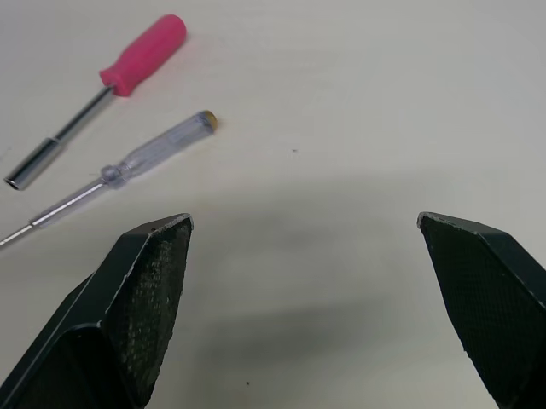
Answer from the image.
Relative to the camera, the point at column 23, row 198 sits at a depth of 18.5 centimeters.
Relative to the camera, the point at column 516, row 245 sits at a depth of 7.0 centimeters.
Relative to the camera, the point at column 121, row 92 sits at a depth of 22.4 centimeters.
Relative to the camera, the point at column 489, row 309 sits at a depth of 6.9 centimeters.
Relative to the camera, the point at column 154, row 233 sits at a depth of 7.3 centimeters.
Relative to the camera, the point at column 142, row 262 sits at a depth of 6.6 centimeters.
